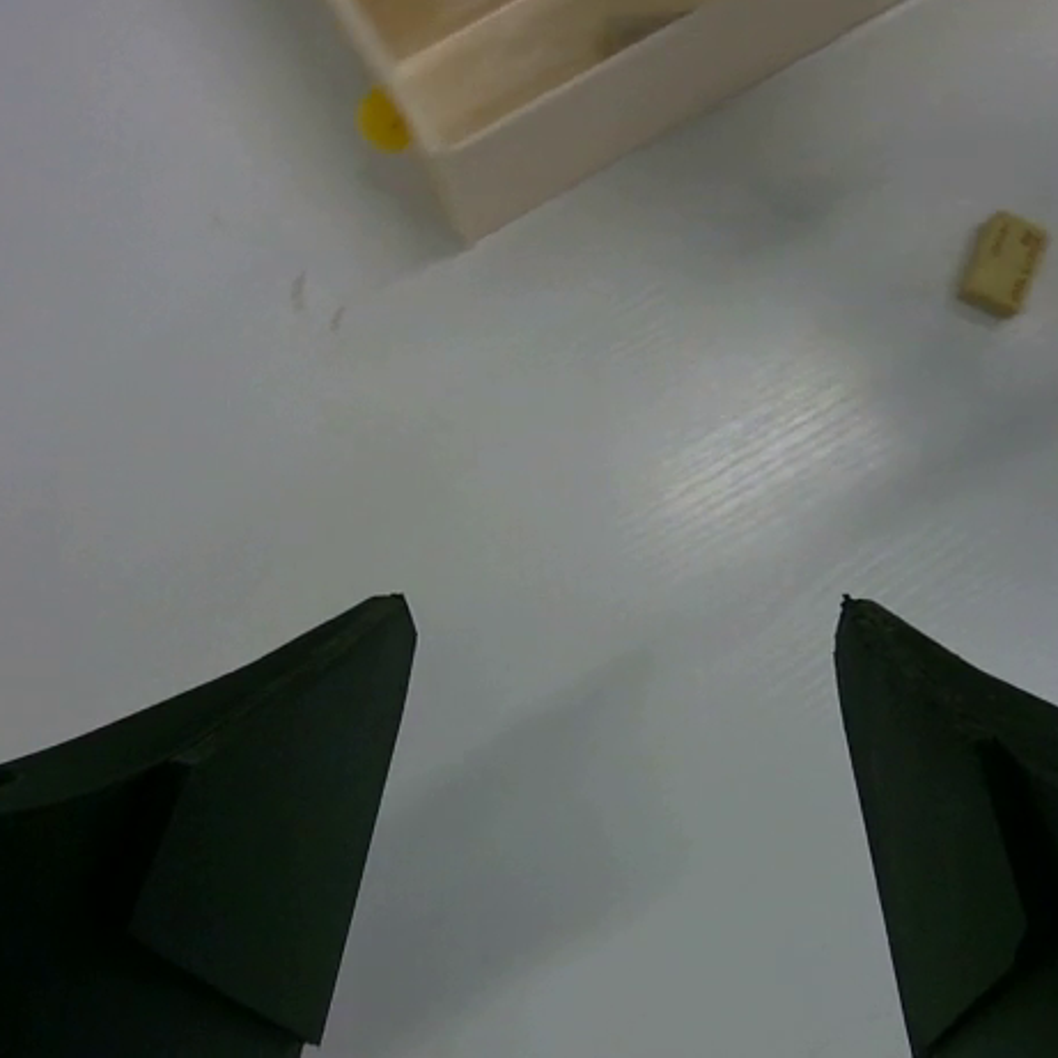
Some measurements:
**For my lab report, what is the width of the tan eraser block?
a: 2.3 cm b: 1.1 cm**
a

**What's the real length of the tan eraser block, longest dimension?
a: 2.0 cm b: 3.5 cm**
b

